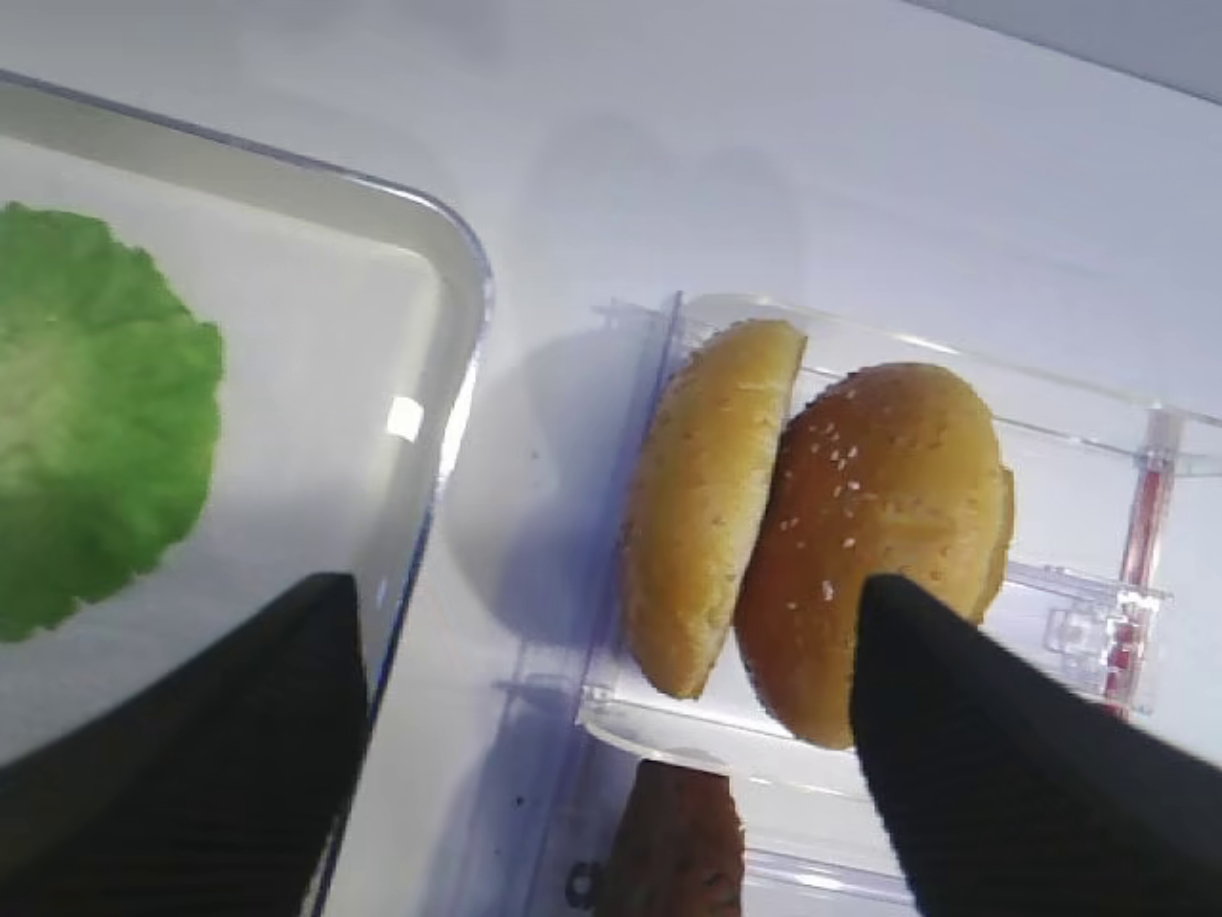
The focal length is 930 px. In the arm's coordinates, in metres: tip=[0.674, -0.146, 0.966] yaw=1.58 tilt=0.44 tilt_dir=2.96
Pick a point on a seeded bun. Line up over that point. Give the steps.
Seeded bun: pixel (892, 482)
Spot straight below the gripper: (563, 542)
Error right in the picture ≈ 0.066 m
Error up in the picture ≈ 0.018 m
Picture right, in the arm's axes = (cos(yaw), sin(yaw)) = (cos(1.58), sin(1.58)) = (-0.009, 1.000)
Picture up, in the arm's axes = (-sin(yaw), cos(yaw)) = (-1.000, -0.009)
Move = error right × picture right + error up × picture up = 0.066 × (-0.009, 1.000) + 0.018 × (-1.000, -0.009) = (-0.019, 0.066) m
Target = tip + move = (0.674, -0.146) + (-0.019, 0.066) = (0.655, -0.080) m
Distance to move = √((-0.019)² + 0.066²) = 0.069 m
Already lined up (within 0.02 m)? 0.069 ≥ 0.02, so no
